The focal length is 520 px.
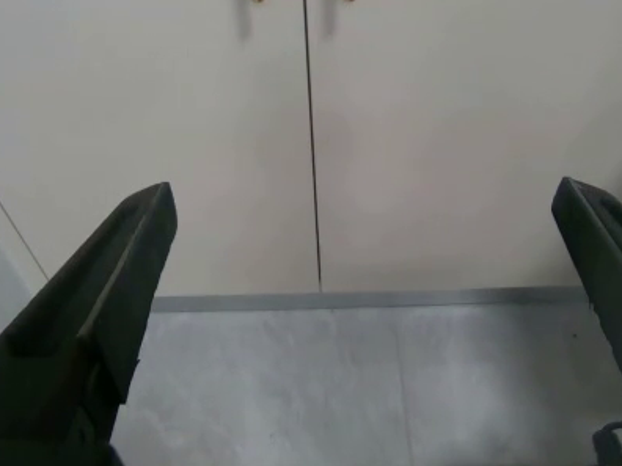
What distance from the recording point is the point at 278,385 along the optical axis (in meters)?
0.780

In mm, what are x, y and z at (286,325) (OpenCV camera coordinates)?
(-39, 151, 845)

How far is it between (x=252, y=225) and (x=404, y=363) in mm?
337

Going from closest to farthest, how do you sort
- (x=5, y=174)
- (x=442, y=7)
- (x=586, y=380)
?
(x=442, y=7) → (x=5, y=174) → (x=586, y=380)

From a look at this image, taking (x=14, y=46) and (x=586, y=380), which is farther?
(x=586, y=380)

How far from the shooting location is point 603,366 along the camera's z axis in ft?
2.546

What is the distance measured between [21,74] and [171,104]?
145 mm

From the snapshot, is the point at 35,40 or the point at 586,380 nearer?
the point at 35,40

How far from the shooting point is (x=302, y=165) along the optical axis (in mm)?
582

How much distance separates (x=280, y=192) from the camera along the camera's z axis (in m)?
0.611

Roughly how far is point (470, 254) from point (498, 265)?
0.053m

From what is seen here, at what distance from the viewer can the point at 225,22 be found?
46.5 cm

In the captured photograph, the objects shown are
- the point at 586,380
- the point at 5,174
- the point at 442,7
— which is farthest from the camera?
the point at 586,380

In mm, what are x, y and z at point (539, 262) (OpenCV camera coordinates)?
(325, 42, 714)

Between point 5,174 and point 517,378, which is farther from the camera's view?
point 517,378

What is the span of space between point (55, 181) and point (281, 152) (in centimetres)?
26.6

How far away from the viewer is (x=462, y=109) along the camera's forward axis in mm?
532

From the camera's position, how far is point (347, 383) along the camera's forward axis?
77.6 centimetres

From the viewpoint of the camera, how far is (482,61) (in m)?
0.494

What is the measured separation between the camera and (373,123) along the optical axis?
1.784 feet

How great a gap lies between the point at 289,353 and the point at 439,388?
0.234 meters

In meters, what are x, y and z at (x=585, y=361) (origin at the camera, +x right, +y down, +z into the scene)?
(0.427, 0.200, 0.780)

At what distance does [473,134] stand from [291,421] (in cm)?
47.3
